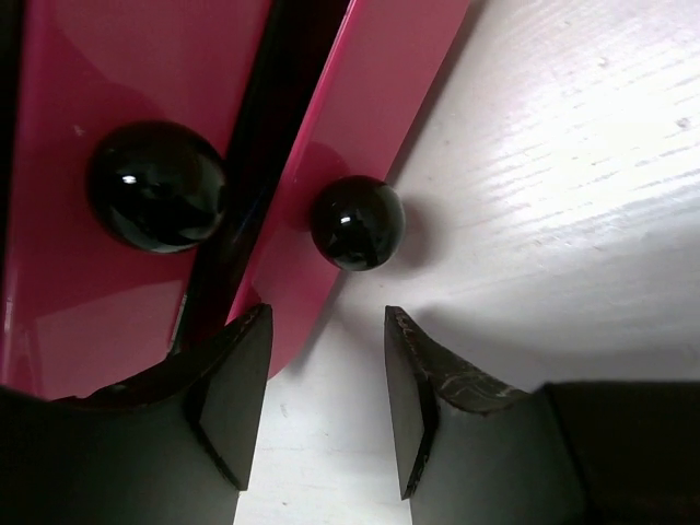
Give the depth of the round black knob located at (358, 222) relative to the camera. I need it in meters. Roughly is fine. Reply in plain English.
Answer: The depth of the round black knob located at (358, 222) is 0.12 meters.
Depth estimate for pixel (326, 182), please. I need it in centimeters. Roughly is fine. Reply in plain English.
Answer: From the viewpoint of this photo, pixel (326, 182) is 13 centimeters away.
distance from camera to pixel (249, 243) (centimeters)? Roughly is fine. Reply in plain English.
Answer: Pixel (249, 243) sits 14 centimeters from the camera.
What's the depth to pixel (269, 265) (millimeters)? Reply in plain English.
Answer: Pixel (269, 265) appears at a camera distance of 137 millimeters.
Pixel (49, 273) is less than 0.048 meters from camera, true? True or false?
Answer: false
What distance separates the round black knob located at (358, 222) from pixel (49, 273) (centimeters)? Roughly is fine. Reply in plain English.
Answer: The estimated distance from pixel (49, 273) to the round black knob located at (358, 222) is 8 centimeters.
